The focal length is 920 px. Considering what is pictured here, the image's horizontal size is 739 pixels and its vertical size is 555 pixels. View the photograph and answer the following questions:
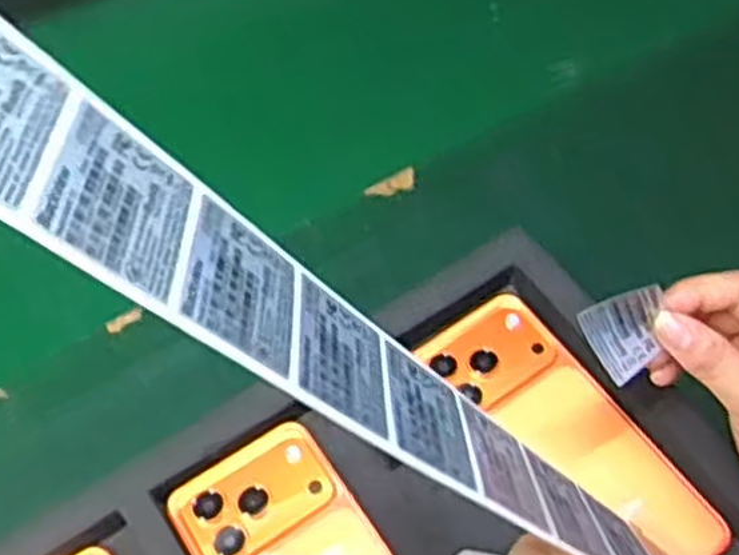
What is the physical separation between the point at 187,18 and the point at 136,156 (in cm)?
79.1

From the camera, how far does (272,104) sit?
97.3 centimetres

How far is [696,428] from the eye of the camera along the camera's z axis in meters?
0.430

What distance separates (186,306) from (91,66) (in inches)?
33.60

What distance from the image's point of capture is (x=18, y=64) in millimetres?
197

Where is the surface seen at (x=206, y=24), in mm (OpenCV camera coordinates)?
(-169, -262, 955)

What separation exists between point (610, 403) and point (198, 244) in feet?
0.971

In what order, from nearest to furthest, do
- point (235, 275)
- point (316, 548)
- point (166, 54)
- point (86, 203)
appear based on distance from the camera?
1. point (86, 203)
2. point (235, 275)
3. point (316, 548)
4. point (166, 54)

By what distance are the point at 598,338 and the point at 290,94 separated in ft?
2.116

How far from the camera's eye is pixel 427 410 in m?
0.268

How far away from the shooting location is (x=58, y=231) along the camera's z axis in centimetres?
18.9

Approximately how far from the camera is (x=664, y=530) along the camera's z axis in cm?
43.2

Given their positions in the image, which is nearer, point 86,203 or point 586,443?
point 86,203

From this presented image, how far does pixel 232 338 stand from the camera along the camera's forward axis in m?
0.214

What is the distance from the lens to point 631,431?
0.451 metres

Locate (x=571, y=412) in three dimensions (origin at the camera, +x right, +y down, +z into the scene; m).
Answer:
(0.102, 0.068, 0.462)

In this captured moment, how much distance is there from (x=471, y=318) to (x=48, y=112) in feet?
1.053

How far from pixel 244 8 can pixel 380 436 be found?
77.9 centimetres

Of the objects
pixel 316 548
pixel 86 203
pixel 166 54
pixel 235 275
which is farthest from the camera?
pixel 166 54

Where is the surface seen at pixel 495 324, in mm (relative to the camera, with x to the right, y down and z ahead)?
(66, 25, 481)

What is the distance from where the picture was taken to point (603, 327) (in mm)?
381

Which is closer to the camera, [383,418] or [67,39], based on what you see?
[383,418]

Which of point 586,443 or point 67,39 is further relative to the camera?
point 67,39
